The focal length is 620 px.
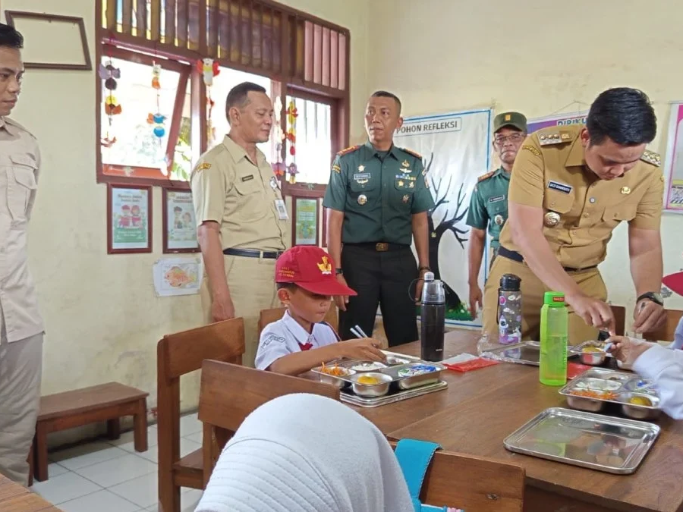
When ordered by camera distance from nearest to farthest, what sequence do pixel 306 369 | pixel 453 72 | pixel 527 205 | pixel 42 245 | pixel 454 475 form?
pixel 454 475 → pixel 306 369 → pixel 527 205 → pixel 42 245 → pixel 453 72

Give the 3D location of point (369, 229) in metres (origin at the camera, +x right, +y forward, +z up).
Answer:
(0.13, 2.91, 0.13)

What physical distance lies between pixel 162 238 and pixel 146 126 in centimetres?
58

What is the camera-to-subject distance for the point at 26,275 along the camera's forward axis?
6.86 ft

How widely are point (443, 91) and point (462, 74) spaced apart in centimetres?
17

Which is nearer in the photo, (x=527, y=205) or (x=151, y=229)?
(x=527, y=205)

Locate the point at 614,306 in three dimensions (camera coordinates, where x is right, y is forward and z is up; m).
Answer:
(0.97, 2.14, -0.18)

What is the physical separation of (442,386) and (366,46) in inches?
133

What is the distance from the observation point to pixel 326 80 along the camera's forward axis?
3992mm

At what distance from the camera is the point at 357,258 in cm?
291

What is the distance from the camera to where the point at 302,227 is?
3846 millimetres

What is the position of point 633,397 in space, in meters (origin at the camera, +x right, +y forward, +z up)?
(0.57, 1.18, -0.28)

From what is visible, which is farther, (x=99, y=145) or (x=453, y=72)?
(x=453, y=72)

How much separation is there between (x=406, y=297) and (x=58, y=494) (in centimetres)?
164

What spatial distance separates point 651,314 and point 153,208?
7.53 feet

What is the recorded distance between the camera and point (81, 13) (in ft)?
9.10

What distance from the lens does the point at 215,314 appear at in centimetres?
253

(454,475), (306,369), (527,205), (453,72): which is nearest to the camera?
(454,475)

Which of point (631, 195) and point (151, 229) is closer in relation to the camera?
point (631, 195)

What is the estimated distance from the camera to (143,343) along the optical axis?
122 inches

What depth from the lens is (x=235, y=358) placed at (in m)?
1.85

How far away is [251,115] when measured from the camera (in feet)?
8.88

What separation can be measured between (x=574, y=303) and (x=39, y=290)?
220 cm
